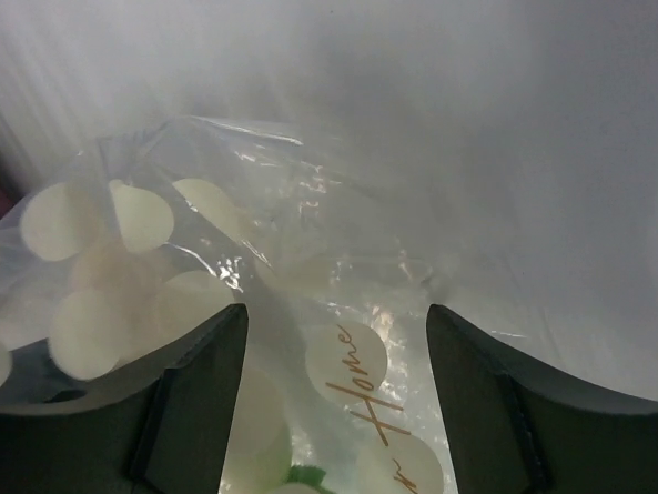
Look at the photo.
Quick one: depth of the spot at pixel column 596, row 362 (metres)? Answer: around 0.142 metres
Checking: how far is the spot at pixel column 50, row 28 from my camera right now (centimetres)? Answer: around 21.7 centimetres
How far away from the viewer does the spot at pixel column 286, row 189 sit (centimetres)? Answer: around 17.6 centimetres
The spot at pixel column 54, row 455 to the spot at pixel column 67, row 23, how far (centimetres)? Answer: around 22.4 centimetres
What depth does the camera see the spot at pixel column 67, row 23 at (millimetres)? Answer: around 210 millimetres
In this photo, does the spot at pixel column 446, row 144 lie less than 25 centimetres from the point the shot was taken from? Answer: yes
